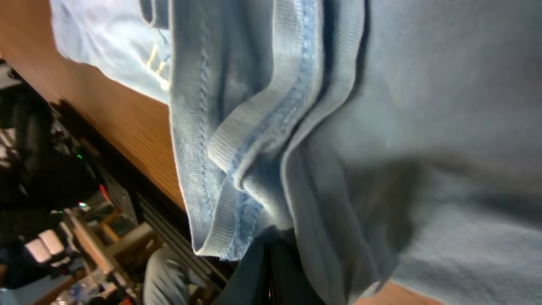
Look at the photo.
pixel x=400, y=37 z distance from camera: 8.9 cm
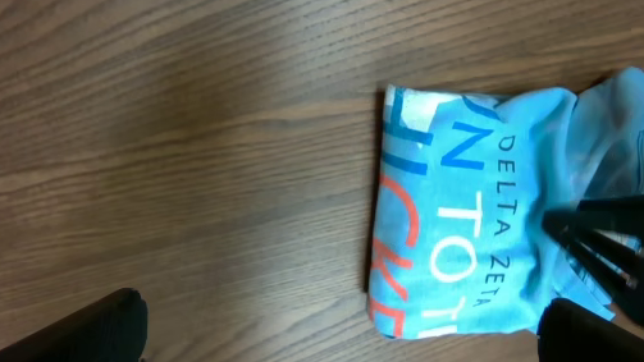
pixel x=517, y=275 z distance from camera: 30.3 cm
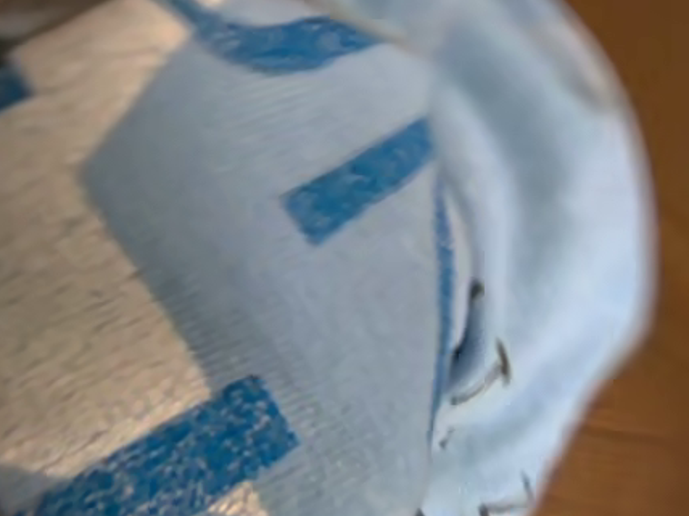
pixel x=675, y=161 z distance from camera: 56.3 cm
